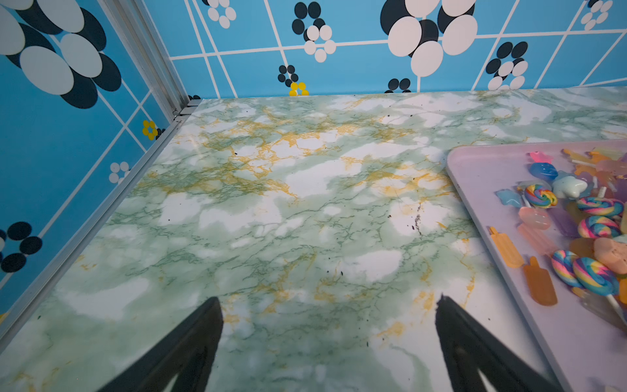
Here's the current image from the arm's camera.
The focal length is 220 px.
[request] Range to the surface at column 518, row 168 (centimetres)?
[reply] 25.7 cm
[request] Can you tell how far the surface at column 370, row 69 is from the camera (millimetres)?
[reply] 407 mm
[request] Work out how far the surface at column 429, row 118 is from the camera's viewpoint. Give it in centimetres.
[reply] 33.6 cm
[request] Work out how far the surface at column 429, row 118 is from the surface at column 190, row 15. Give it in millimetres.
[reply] 407 mm
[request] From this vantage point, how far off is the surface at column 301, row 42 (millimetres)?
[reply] 378 mm
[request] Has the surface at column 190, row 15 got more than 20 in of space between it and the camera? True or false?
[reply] false
